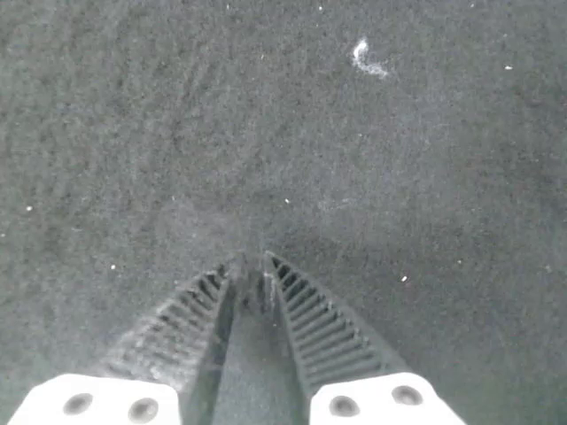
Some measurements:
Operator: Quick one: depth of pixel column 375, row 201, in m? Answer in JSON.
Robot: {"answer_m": 0.138}
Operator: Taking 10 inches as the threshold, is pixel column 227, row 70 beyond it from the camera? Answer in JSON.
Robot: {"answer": false}
